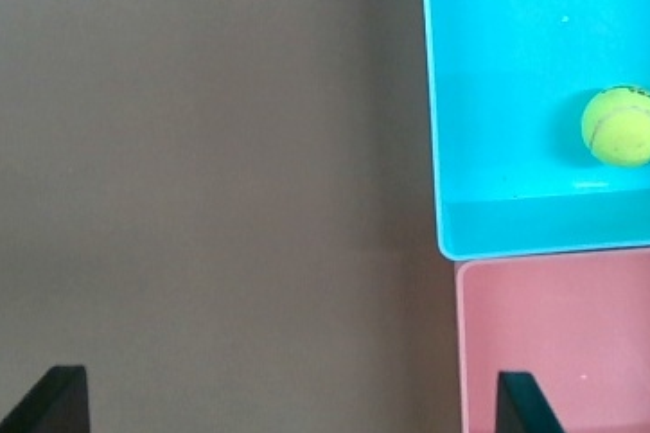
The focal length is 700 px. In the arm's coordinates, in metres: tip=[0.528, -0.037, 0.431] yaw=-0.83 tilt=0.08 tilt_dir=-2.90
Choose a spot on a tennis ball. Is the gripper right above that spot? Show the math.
Tennis ball: at (623, 117)
Spot straight below the gripper: (345, 110)
Gap right in the image ≈ 0.213 m
Gap up in the image ≈ 0.000 m
Image right, in the arm's axes = (cos(yaw), sin(yaw)) = (cos(-0.83), sin(-0.83)) = (0.675, -0.738)
Image up, in the arm's axes = (-sin(yaw), cos(yaw)) = (0.738, 0.675)
Move = gap right × image right + gap up × image up = 0.213 × (0.675, -0.738) + 0.000 × (0.738, 0.675) = (0.144, -0.157) m
New position = tip + move = (0.528, -0.037) + (0.144, -0.157) = (0.672, -0.194) m
Length of the move = √(0.144² + (-0.157)²) = 0.213 m
Lined up (within 0.02 m)? 0.213 ≥ 0.02, so no
